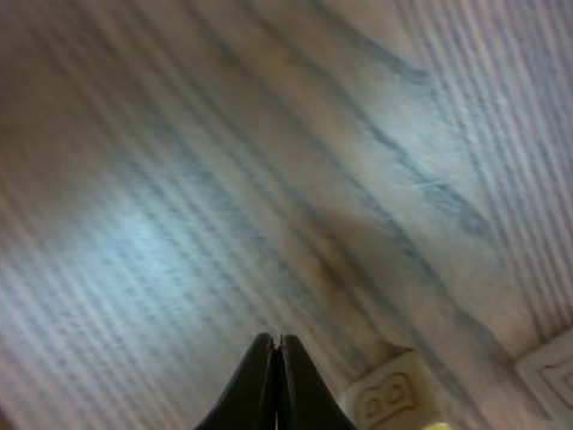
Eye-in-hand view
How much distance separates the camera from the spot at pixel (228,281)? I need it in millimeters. Somewhere near 124 millimeters.
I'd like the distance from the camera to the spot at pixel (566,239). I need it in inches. Roughly 4.4 inches.
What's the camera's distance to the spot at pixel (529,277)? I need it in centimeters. 11.6 centimeters, roughly.
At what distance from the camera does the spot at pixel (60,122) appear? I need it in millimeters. The depth is 114 millimeters.
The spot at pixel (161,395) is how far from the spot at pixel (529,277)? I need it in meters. It's about 0.127 meters.
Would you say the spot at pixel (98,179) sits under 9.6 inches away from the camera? yes
